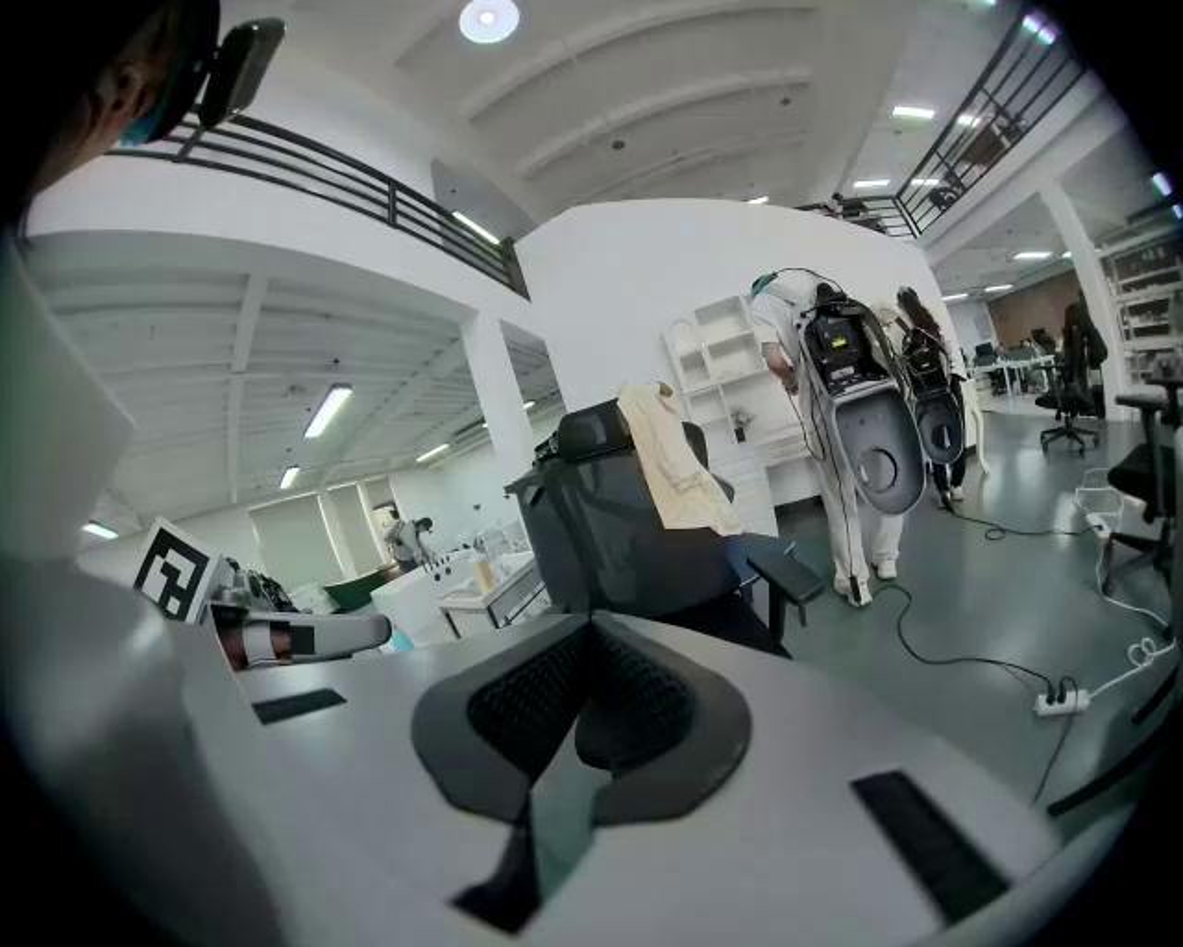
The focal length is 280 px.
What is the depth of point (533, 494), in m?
1.383
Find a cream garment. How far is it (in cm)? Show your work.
Position in the image: (688, 498)
Edge pixels: (625, 388), (703, 526)
Span in pixels = √((703 − 625)² + (526 − 388)²) = 159 px
True span ≈ 46.7 cm
Depth = focal length × true span ÷ span in pixels = 280 × 46.7 ÷ 159 = 82.2 cm
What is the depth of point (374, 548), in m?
5.036
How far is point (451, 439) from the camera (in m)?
5.084
